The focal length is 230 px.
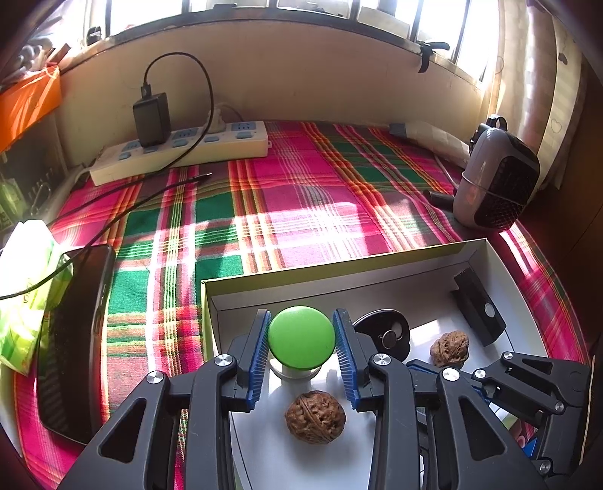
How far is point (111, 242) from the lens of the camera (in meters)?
0.162

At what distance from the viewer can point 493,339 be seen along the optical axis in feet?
0.404

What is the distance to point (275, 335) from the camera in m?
0.105

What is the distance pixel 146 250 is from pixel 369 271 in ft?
0.580

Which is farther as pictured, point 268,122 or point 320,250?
point 268,122

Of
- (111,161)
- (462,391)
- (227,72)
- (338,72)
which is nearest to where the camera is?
(462,391)

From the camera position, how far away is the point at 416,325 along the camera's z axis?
14.8 cm

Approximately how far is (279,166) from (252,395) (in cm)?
24.7

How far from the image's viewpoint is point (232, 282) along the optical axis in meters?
0.121

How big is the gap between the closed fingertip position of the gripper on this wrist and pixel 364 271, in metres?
0.051

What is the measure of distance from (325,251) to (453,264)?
0.420 ft

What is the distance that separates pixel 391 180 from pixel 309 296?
8.25 inches

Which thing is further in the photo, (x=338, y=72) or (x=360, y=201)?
(x=338, y=72)

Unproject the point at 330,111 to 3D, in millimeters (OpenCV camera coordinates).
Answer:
(54, -271, 371)

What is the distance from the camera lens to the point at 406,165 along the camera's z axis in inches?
12.57

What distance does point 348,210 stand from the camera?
0.219 meters

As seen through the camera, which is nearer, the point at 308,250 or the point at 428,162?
the point at 308,250

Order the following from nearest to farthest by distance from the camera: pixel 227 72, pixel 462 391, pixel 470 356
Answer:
pixel 462 391
pixel 470 356
pixel 227 72

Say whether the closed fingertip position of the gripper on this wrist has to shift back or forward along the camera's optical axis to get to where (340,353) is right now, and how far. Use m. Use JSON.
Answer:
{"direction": "back", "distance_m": 0.036}

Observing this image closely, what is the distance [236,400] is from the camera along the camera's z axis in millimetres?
64

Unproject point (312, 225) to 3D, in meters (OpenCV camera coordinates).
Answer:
(0.010, -0.027, 0.200)

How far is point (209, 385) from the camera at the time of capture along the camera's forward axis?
63 mm

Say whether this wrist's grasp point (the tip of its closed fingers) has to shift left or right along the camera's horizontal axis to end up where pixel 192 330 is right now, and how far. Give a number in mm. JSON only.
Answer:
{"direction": "left", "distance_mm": 69}

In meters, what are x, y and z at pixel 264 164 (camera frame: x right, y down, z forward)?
(-0.044, -0.108, 0.258)

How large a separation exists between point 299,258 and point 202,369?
0.385 ft

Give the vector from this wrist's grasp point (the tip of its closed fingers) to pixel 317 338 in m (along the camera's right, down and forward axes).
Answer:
(0.008, 0.005, -0.024)

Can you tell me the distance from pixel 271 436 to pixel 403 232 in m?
0.203
